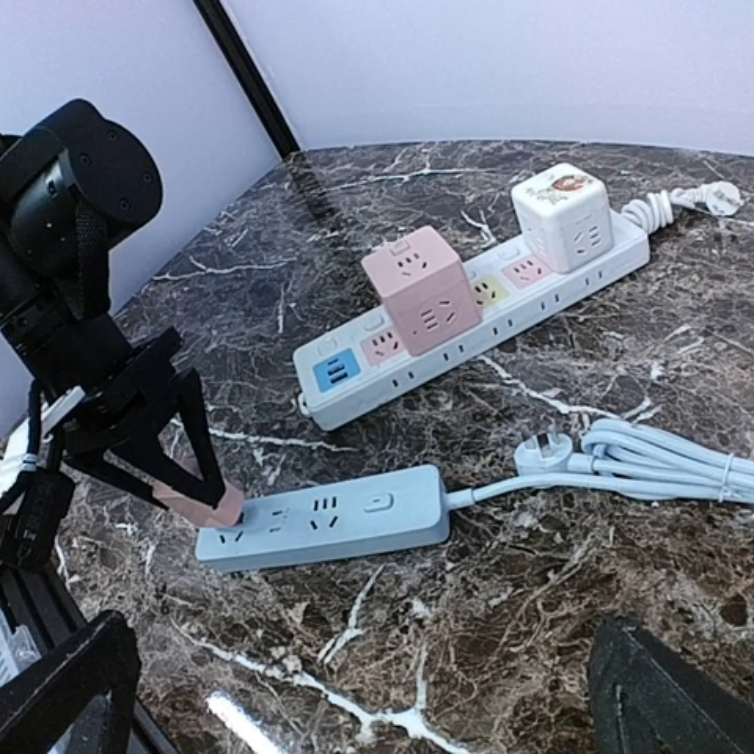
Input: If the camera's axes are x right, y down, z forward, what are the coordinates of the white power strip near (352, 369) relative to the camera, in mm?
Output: -8, -7, 402
